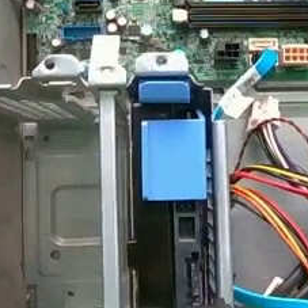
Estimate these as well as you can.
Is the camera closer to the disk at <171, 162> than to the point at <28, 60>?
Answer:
yes
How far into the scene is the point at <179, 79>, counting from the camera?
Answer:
It's about 17.6 centimeters away.
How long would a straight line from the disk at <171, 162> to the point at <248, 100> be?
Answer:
Around 9.9 centimeters, point to point.
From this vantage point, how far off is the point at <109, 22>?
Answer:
Estimated at 31.2 centimeters.
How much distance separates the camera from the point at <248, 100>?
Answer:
About 26.0 centimeters from the camera.
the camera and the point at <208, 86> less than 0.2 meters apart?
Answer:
no
